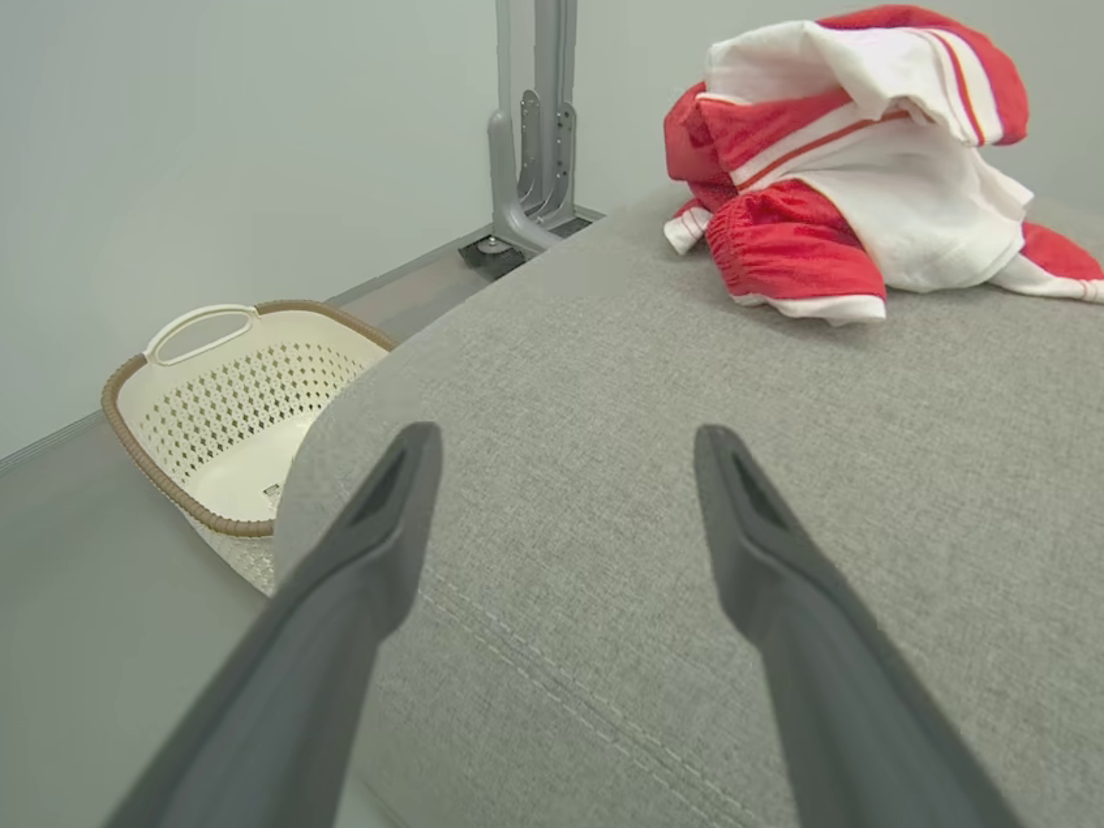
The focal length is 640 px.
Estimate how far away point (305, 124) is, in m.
0.650
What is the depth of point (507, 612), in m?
0.195
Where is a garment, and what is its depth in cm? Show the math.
Position in the image: (830, 129)
Edges: (871, 9), (894, 287)
Size in pixels = √((894 − 871)² + (287 − 9)²) = 279 px
Physical size ≈ 13.1 cm
Depth = focal length × physical size / size in pixels = 640 × 13.1 / 279 = 30.1 cm
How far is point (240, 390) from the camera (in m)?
0.611
